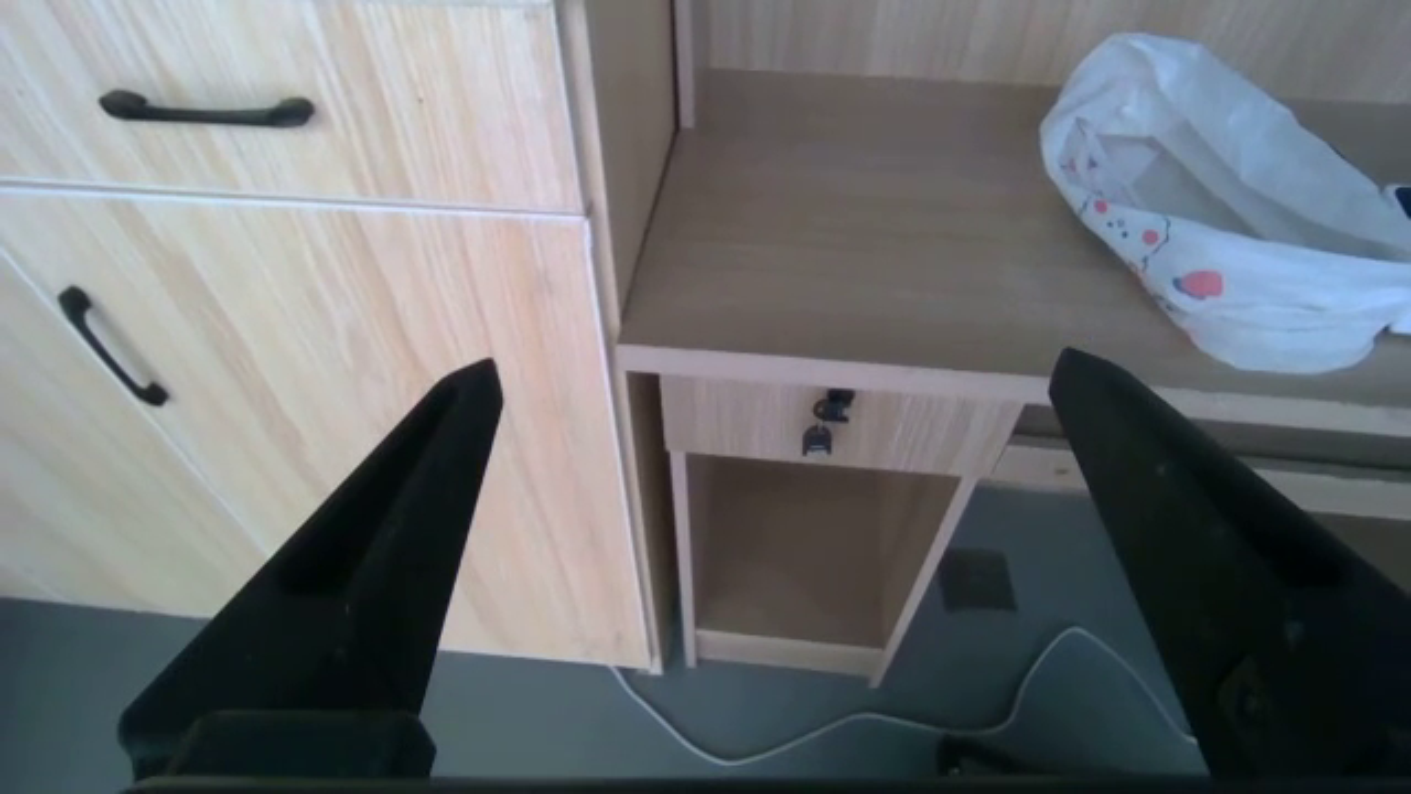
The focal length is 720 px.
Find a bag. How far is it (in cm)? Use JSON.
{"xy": [1271, 197], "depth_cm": 59.9}
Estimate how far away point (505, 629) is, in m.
0.972
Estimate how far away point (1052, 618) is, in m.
1.144
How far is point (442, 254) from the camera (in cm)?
49.7
